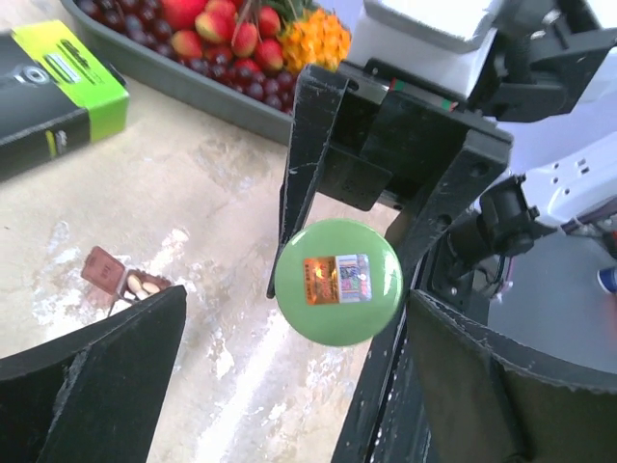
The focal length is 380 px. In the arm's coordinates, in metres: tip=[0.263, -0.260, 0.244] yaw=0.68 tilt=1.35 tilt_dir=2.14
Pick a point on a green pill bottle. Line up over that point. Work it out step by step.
Green pill bottle: pixel (337, 274)
Where the gripper would land: (293, 296)
Gap right in the image ~ 0.013 m
Gap up in the image ~ 0.006 m
Image right, in the arm's axes = (cos(yaw), sin(yaw)) = (cos(0.68), sin(0.68)) = (0.778, 0.629)
Image up, in the arm's axes = (-sin(yaw), cos(yaw)) = (-0.629, 0.778)
Move = gap right * image right + gap up * image up = 0.013 * (0.778, 0.629) + 0.006 * (-0.629, 0.778) = (0.006, 0.013) m
New position = tip + move = (0.263, -0.260) + (0.006, 0.013) = (0.269, -0.247) m
Distance to move = sqrt(0.006**2 + 0.013**2) = 0.014 m
Lined up already (within 0.02 m)? 0.014 < 0.02, so yes
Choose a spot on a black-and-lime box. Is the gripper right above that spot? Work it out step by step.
Black-and-lime box: pixel (63, 100)
Where the gripper would land: (293, 296)
Gap right in the image ~ -0.150 m
Gap up in the image ~ 0.210 m
Image right, in the arm's axes = (cos(yaw), sin(yaw)) = (cos(0.68), sin(0.68)) = (0.778, 0.629)
Image up, in the arm's axes = (-sin(yaw), cos(yaw)) = (-0.629, 0.778)
Move = gap right * image right + gap up * image up = -0.150 * (0.778, 0.629) + 0.210 * (-0.629, 0.778) = (-0.249, 0.069) m
New position = tip + move = (0.263, -0.260) + (-0.249, 0.069) = (0.014, -0.191) m
Distance to move = sqrt((-0.249)**2 + 0.069**2) = 0.258 m
Lined up (within 0.02 m)? 0.258 >= 0.02, so no
